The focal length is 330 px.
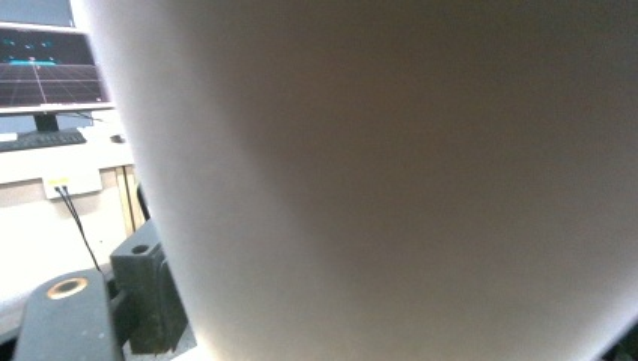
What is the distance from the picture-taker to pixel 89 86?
1449 millimetres

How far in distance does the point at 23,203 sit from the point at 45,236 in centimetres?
14.8

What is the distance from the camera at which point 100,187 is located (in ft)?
4.201

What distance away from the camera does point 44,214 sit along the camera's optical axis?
1193mm

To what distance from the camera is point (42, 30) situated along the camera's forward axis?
1.292 m

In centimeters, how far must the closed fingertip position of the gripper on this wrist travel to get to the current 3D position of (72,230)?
152.4

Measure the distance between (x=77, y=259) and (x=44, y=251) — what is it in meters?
0.115

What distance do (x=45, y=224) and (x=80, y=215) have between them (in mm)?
108

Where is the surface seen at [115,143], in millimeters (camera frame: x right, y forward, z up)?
(-862, 1369, 157)

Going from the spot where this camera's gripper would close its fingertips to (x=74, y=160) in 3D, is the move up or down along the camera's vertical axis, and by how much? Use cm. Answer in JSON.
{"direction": "up", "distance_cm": 8.4}

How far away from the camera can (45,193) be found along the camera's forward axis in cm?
117.6

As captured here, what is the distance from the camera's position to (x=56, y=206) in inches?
47.67

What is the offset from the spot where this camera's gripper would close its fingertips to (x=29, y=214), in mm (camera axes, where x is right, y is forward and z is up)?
(-1053, 1052, -113)

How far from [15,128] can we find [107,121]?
0.358 meters

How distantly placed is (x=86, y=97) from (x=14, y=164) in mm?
474

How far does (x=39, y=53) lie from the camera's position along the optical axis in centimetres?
130.6

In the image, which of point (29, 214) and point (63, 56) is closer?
point (29, 214)

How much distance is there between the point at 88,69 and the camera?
142.8cm

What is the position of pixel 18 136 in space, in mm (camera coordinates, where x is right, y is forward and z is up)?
(-1244, 1342, 185)

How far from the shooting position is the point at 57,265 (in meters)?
1.270

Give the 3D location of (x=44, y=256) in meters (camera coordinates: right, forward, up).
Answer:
(-1.046, 1.232, -0.288)

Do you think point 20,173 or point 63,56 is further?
point 63,56

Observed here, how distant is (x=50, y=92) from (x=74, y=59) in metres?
0.172
